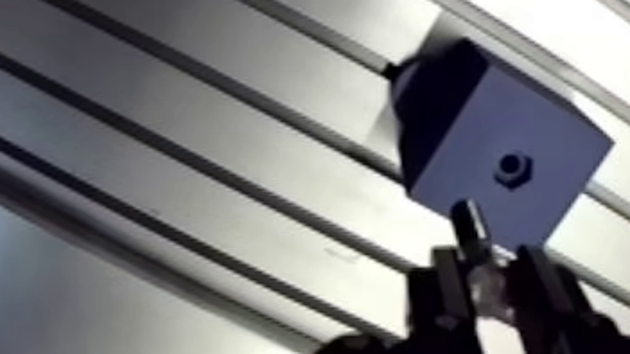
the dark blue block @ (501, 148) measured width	0.08 m.
